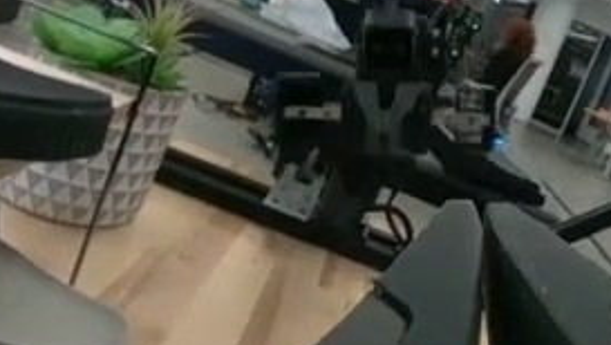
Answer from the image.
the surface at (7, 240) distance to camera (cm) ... 48.3
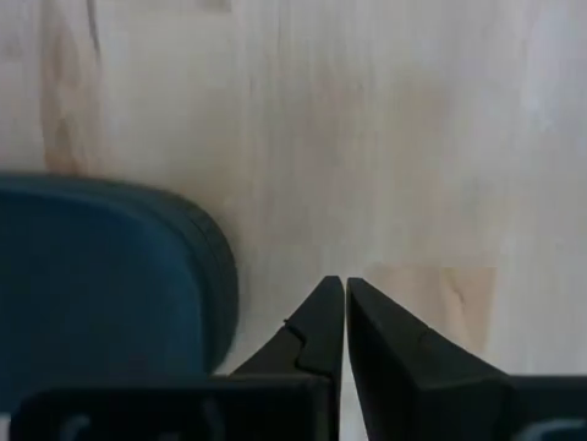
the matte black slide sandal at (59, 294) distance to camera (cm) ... 14.3
